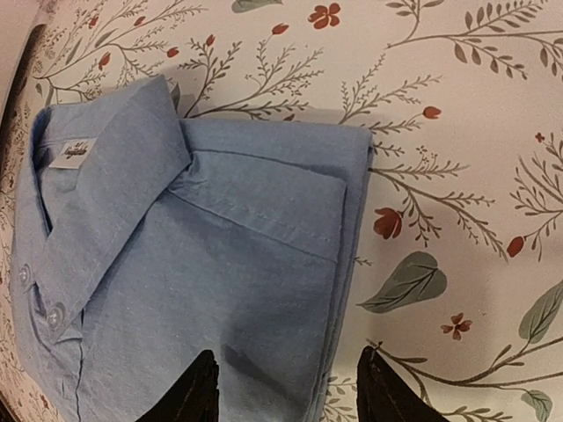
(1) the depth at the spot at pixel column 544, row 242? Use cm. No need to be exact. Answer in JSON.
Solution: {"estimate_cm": 8}
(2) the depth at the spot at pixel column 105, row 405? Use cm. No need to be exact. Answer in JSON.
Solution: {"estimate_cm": 11}
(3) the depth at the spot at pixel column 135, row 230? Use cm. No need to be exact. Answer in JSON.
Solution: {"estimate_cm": 11}
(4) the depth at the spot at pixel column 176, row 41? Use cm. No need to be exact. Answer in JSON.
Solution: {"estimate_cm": 16}
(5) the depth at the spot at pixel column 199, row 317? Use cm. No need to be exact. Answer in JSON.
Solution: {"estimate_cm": 10}
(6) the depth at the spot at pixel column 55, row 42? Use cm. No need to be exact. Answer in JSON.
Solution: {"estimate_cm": 24}
